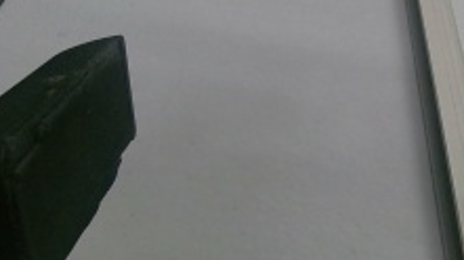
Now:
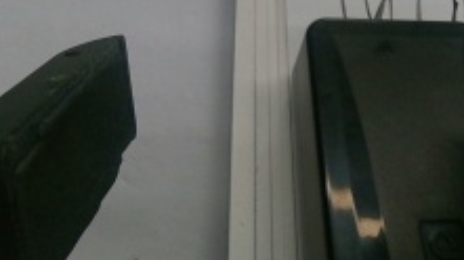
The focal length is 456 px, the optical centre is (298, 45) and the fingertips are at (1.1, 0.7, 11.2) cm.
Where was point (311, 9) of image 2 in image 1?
out of view
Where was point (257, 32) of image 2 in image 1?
[463, 145]
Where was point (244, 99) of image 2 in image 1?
out of view
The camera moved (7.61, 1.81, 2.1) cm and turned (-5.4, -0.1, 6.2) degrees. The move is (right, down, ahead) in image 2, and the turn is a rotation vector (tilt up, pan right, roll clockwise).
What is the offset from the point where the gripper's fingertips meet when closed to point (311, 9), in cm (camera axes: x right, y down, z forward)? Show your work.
Same point in image 1: out of view, so can't triangulate
Estimated depth ≈ 15.8 cm
Right of the camera = (x - centre x) · depth / focal length = (311 - 298) · 15.8 / 456 = 0.5 cm
Down from the camera = (y - centre y) · depth / focal length = (9 - 45) · 15.8 / 456 = -1.2 cm
From the fingertips = (right, down, depth) - fingertips = (0.5, -1.2, 15.8) - (1.1, 0.7, 11.2) = (-0.6, -1.9, 4.6) cm
Would closing now pinch that exact spot? no
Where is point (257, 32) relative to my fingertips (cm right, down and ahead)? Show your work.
Same point in image 1: (463, 145)
Lens distortion: small
Corrected for the turn = (463, 145) rotated by (5.4, 0.1, -6.2) degrees = (469, 83)
Disparity in x = 469 - 257 = 212 px
Pixels from centre = 469 - 298 = 171 px
Depth = (focal length · move right - pixels from centre · move ahead) / disparity = (456 · 7.61 - 171 · 2.1) / 212 = (3470.16 - 359.1) / 212 = 3111.06 / 212 = 14.7 cm
Right of the camera = (x - centre x) · depth / focal length = (257 - 298) · 14.7 / 456 = -1.3 cm
Down from the camera = (y - centre y) · depth / focal length = (32 - 45) · 14.7 / 456 = -0.4 cm
From the fingertips = (right, down, depth) - fingertips = (-1.3, -0.4, 14.7) - (1.1, 0.7, 11.2) = (-2.4, -1.1, 3.5) cm
Would closing now pinch that exact spot? no
